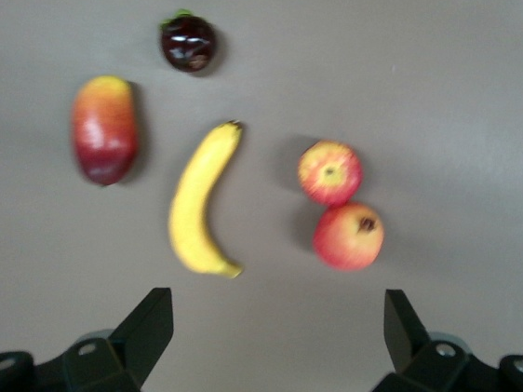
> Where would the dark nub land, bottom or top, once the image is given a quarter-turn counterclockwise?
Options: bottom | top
top
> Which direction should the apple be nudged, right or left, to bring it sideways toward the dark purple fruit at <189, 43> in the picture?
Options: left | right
left
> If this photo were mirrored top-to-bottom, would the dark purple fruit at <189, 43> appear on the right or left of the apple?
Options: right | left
left
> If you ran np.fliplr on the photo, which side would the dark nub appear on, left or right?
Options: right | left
left
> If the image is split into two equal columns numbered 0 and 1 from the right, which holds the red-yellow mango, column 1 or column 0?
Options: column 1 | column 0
column 1
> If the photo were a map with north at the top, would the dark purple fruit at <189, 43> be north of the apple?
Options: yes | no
yes
